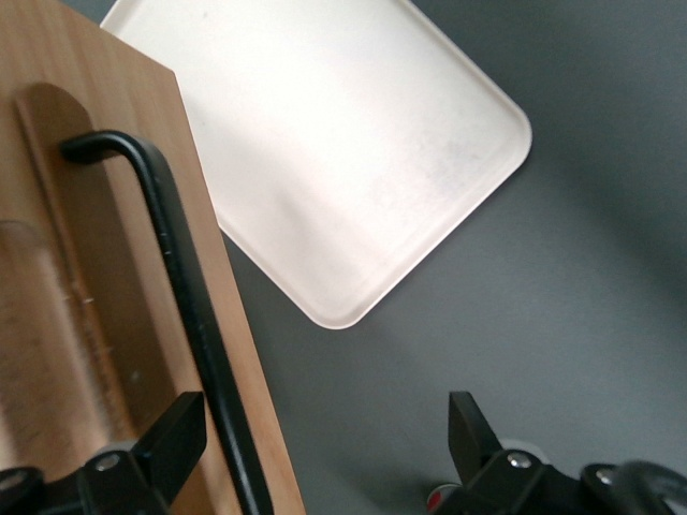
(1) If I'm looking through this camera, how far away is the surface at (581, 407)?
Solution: 0.393 m
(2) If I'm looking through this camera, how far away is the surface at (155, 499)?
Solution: 0.076 m
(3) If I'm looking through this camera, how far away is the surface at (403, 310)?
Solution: 0.407 m
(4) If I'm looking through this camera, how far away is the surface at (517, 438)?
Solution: 0.406 m
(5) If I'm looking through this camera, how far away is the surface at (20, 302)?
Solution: 0.127 m
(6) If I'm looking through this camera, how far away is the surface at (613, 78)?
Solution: 0.353 m
